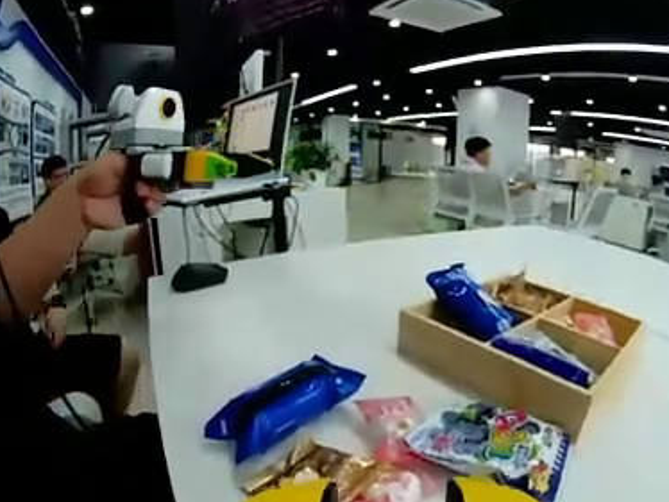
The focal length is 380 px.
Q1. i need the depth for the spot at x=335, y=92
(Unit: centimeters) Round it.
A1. Approximately 537 cm.

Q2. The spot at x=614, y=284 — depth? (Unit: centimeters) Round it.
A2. About 56 cm from the camera.

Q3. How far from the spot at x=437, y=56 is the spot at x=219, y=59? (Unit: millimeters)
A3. Somewhere around 4594 mm.

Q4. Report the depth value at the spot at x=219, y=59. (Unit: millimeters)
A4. The depth is 904 mm.

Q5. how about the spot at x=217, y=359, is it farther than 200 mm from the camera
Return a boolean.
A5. true

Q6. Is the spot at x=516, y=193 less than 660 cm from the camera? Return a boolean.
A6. true

